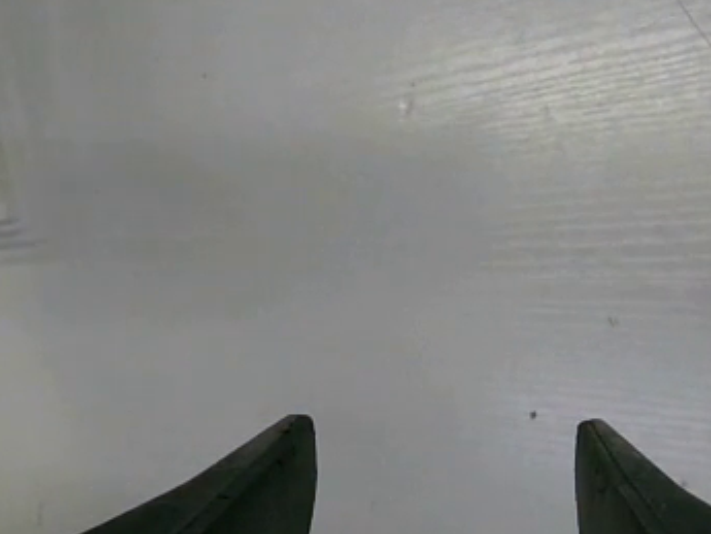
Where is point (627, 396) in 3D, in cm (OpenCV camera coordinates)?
(9.4, 4.5, 26.9)

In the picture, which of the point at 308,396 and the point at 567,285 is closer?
the point at 567,285

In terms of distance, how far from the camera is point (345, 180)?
0.326 meters

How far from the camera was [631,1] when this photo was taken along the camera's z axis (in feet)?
0.788

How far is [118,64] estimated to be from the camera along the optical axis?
39.5 cm

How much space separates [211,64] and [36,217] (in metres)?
0.167

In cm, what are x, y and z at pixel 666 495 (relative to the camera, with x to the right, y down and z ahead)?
(3.9, 2.9, 9.7)

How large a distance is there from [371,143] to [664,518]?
0.786 ft

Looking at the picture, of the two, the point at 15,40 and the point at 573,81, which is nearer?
the point at 573,81

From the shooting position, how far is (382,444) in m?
0.347

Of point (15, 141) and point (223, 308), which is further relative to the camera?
point (15, 141)

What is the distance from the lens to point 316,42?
32.0 centimetres

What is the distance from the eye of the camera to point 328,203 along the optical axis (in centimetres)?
33.5

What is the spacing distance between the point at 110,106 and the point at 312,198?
0.126 m

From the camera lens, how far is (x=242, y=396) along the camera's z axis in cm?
39.7

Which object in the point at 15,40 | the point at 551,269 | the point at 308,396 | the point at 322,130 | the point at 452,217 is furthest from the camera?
the point at 15,40

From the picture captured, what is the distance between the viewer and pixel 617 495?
0.098 metres

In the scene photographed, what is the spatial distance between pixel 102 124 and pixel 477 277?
0.698ft

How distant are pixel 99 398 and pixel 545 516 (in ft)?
0.909

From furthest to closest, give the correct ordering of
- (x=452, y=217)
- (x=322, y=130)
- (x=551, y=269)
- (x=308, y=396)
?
(x=308, y=396) → (x=322, y=130) → (x=452, y=217) → (x=551, y=269)

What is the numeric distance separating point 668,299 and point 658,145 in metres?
0.050

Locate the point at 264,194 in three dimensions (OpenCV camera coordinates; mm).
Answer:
(-37, -30, 356)

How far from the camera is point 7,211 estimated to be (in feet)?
1.589
